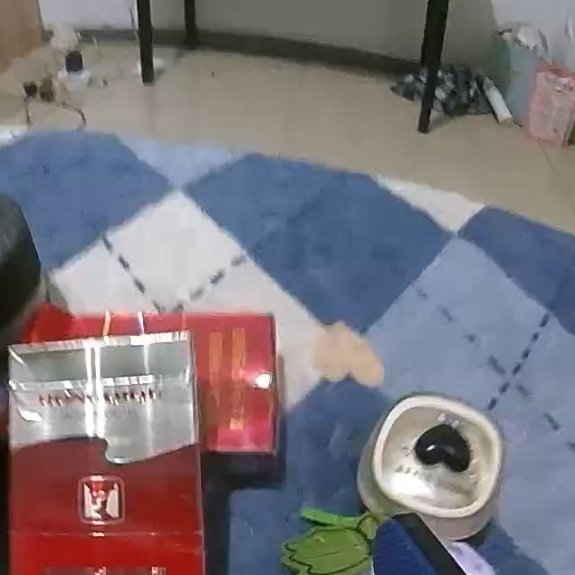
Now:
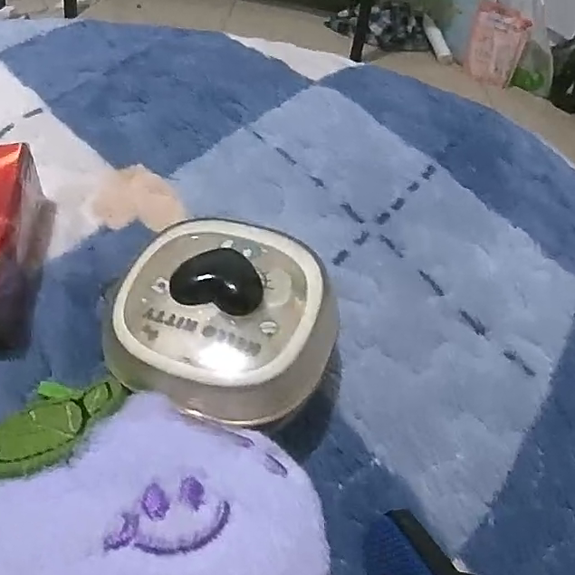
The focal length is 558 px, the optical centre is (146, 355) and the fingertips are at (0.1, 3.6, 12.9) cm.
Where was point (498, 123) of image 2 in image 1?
out of view
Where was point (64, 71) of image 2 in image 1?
[252, 216]
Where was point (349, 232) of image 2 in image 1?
[496, 382]
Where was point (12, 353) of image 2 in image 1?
[273, 484]
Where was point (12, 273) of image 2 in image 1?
[279, 427]
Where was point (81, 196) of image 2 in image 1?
[300, 351]
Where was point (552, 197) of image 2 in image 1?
out of view
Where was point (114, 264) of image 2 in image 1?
[339, 415]
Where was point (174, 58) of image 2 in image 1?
[343, 207]
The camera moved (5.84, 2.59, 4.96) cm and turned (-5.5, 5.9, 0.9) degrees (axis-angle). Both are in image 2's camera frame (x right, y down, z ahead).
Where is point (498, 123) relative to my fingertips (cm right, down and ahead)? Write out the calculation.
Match in image 1: out of view, so can't triangulate
Estimated depth ≈ 19.7 cm
Right of the camera ≈ 15.7 cm
Down from the camera ≈ -10.4 cm
From the fingertips = (right, down, depth) − fingertips = (15.7, -10.4, 19.7) − (0.1, 3.6, 12.9) = (15.6, -14.0, 6.8) cm
Is that point where the fingertips would close? no
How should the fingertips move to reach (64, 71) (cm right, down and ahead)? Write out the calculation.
Match in image 1: (252, 216)
Lens distortion: too large to triangulate
Estimated depth ≈ 21.7 cm
Right of the camera ≈ -3.5 cm
Down from the camera ≈ -12.3 cm
From the fingertips = (right, down, depth) − fingertips = (-3.5, -12.3, 21.7) − (0.1, 3.6, 12.9) = (-3.6, -15.9, 8.8) cm
Is that point where the fingertips would close? no
